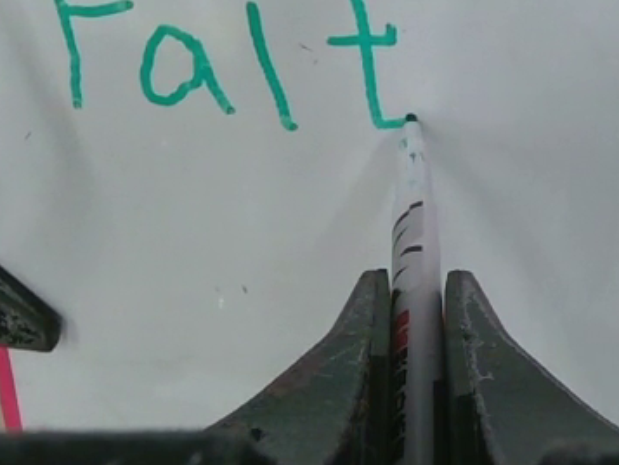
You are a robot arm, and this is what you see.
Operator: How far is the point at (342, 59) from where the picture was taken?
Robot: 184 mm or so.
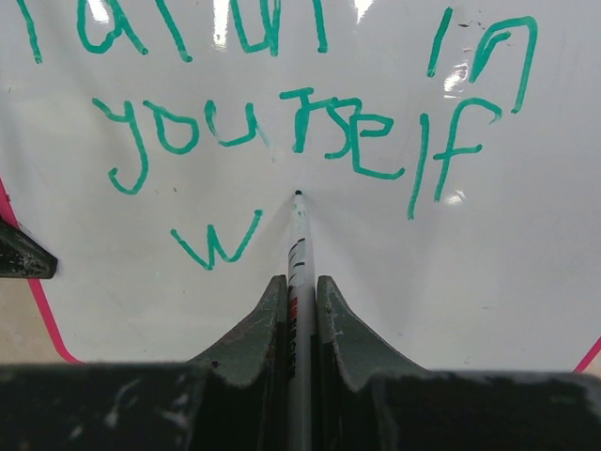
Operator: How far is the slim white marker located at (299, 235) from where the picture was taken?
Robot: 170 mm or so.
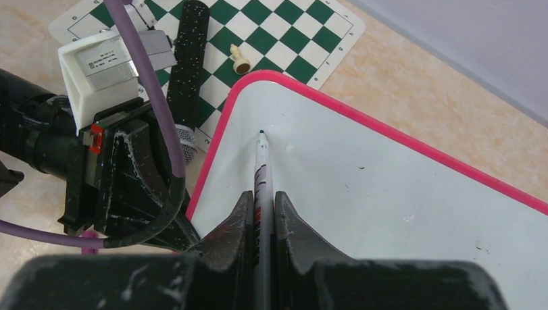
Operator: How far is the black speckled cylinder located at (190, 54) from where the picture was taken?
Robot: 381 mm or so.
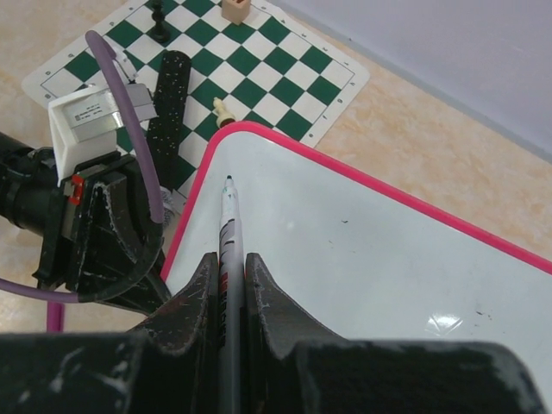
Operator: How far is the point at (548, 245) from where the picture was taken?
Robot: 500 mm or so.
